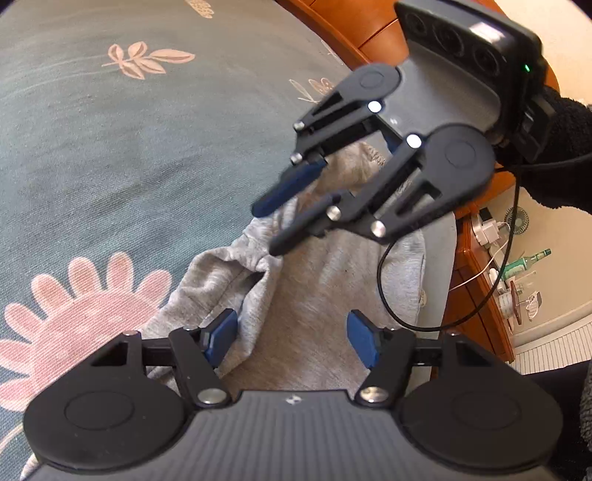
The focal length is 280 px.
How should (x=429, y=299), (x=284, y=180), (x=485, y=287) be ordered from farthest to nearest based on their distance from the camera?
(x=485, y=287) > (x=429, y=299) > (x=284, y=180)

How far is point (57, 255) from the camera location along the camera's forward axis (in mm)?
119

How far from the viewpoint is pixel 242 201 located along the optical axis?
23.0 centimetres

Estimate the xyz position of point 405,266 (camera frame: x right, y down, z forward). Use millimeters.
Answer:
(145, 21, 335)

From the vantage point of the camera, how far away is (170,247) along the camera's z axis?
0.17m

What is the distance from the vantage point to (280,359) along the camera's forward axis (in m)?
0.18

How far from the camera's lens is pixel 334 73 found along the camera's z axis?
592mm

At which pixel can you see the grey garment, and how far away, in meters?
(325, 296), 0.231 meters

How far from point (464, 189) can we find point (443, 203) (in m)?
0.01

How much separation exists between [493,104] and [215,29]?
43.5 centimetres

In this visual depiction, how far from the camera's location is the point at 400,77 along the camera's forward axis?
152 millimetres

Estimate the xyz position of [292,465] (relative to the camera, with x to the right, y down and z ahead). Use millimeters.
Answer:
(0, 38, 38)

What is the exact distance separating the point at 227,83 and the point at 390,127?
23.4 cm

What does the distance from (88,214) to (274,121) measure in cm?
24.3

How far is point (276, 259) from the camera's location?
195mm

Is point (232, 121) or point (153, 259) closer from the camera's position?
point (153, 259)

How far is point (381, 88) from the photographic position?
16.0 cm

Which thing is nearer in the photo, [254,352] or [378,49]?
[254,352]
